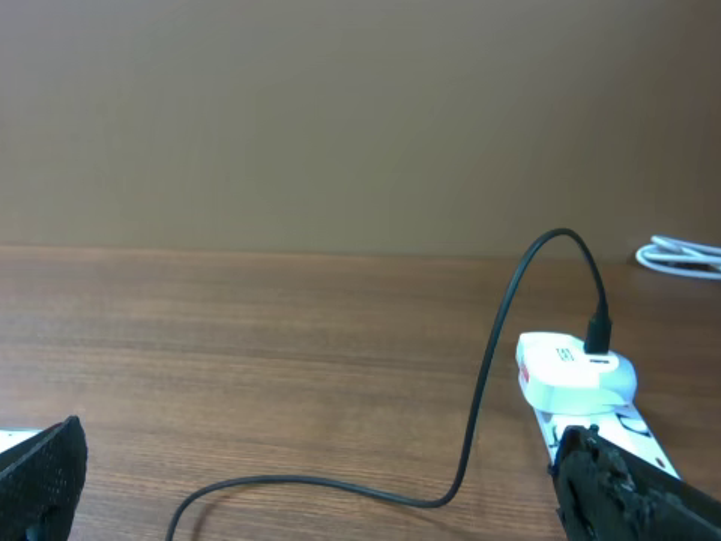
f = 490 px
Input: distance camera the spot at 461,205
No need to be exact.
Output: 0.61 m
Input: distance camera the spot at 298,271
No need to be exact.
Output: 0.59 m
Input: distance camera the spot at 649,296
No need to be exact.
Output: 0.55 m
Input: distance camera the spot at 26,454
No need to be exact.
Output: 0.07 m
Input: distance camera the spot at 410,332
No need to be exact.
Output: 0.48 m
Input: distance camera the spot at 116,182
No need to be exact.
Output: 0.61 m
